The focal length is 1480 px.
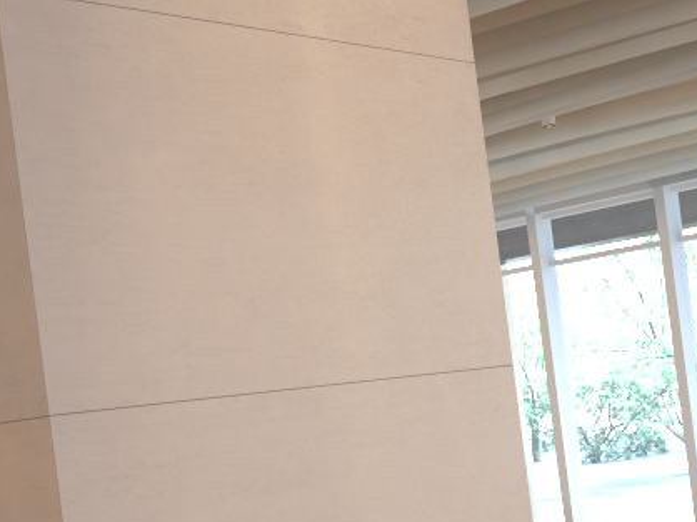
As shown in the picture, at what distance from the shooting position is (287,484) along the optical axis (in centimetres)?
248

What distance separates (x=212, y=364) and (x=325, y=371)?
0.29 meters

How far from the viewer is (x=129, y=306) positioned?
2.26 meters

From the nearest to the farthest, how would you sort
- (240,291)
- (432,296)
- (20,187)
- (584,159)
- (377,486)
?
(20,187), (240,291), (377,486), (432,296), (584,159)

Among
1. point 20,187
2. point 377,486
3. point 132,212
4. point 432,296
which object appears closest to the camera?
point 20,187

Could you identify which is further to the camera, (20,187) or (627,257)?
(627,257)

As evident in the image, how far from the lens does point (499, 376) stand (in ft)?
9.96

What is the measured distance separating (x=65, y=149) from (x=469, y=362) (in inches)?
41.8

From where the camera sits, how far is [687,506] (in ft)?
47.0

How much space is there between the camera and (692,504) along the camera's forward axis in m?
14.0

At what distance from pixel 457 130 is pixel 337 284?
0.54 meters

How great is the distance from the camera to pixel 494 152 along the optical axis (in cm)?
1116

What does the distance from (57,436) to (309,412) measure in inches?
22.5

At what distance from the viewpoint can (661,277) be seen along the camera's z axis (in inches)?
571

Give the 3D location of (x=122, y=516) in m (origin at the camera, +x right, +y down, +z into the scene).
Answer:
(-0.34, 0.38, 2.17)

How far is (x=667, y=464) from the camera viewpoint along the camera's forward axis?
569 inches

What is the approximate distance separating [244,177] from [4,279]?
52 centimetres

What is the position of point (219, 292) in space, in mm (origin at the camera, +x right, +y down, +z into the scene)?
(-212, 52, 2424)

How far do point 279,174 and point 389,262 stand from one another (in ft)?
1.07

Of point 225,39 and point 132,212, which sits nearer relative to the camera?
point 132,212

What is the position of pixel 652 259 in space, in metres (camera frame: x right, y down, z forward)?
(2.89, 0.01, 14.57)

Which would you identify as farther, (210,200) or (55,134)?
(210,200)

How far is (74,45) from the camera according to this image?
226 cm
